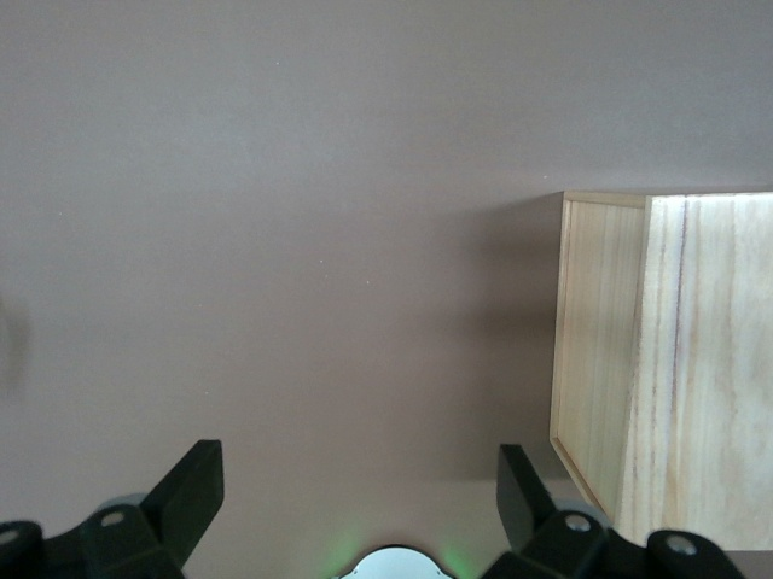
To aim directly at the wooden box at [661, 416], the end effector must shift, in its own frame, down.
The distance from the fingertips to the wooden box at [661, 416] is 36.7 centimetres.
